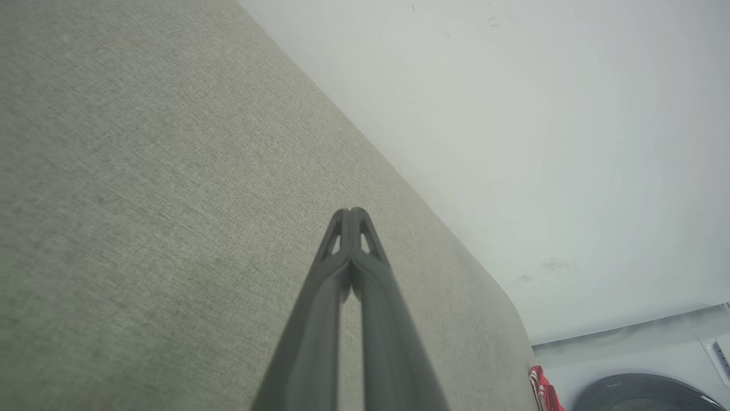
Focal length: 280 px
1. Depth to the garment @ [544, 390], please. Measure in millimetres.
479 millimetres.
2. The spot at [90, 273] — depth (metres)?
0.124 metres.
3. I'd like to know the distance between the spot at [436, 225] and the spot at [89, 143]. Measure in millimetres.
440 millimetres.
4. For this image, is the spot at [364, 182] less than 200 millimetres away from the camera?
No.
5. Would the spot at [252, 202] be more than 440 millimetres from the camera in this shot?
No.
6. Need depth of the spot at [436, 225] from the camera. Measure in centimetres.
48.2 centimetres.
